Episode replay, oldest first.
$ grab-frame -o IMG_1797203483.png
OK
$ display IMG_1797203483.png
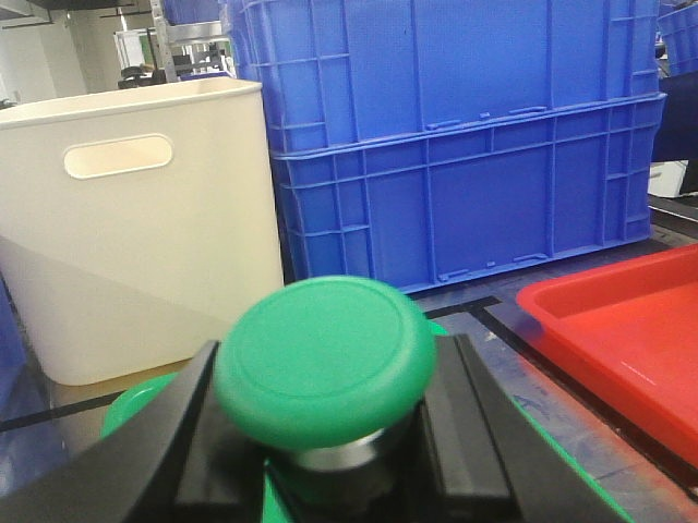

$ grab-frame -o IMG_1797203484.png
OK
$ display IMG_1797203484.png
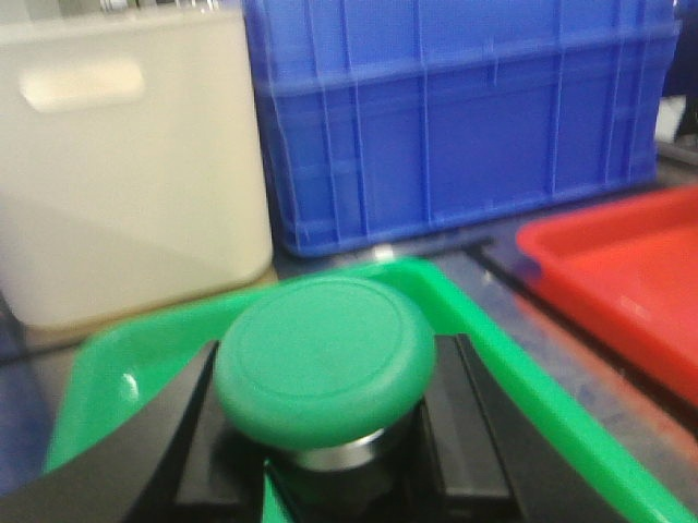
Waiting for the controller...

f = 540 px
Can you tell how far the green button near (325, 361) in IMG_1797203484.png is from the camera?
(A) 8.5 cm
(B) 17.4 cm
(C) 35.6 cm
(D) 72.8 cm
A
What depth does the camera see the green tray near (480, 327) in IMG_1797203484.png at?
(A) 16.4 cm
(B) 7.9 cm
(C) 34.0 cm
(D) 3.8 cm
C
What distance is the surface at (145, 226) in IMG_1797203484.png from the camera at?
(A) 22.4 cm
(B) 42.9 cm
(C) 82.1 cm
B
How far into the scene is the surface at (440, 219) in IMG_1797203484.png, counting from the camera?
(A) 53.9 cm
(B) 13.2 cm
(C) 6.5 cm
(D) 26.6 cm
A
